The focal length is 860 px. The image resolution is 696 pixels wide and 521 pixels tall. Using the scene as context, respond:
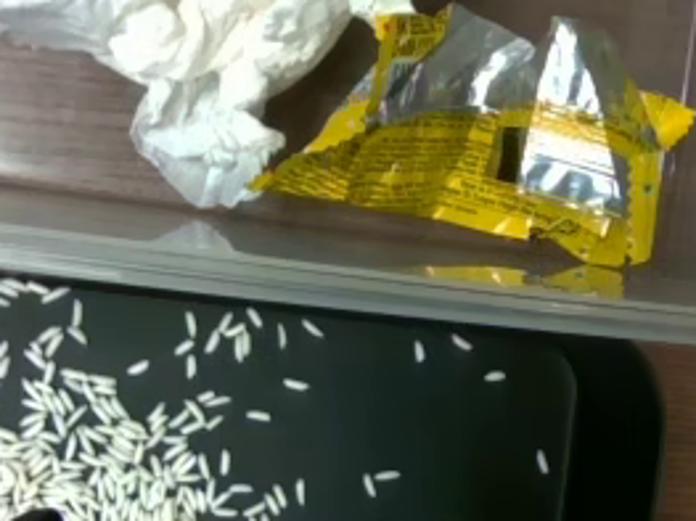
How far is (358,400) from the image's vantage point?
0.232 m

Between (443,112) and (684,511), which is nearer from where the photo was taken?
(443,112)

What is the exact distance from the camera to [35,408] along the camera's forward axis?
9.06 inches

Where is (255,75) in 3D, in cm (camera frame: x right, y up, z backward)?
(-2.0, 4.2, -19.8)

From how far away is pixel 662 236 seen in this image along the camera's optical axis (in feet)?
0.770

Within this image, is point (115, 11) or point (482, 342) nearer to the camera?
point (115, 11)

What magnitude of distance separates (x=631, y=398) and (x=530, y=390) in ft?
0.098

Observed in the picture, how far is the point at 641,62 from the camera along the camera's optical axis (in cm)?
23.0

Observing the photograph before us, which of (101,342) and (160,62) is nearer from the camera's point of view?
(160,62)

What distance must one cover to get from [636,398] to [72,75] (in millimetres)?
172

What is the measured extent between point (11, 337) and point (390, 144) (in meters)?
0.108

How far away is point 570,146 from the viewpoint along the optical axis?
0.176 metres

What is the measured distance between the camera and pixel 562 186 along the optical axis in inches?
7.08

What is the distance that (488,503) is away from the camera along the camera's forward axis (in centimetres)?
23.3

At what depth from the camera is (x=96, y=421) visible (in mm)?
231

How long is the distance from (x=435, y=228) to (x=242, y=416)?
7.0 centimetres

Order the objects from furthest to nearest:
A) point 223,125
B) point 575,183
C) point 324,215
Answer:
1. point 324,215
2. point 223,125
3. point 575,183

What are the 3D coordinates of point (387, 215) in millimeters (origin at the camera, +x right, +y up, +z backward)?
(11, 12, -228)

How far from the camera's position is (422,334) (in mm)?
232

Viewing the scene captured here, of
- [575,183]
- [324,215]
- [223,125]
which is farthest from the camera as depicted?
[324,215]

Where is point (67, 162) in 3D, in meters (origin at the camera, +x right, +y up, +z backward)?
(-0.069, 0.025, -0.231)

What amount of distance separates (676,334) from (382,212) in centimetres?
10.2

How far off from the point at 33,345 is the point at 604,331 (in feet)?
0.493
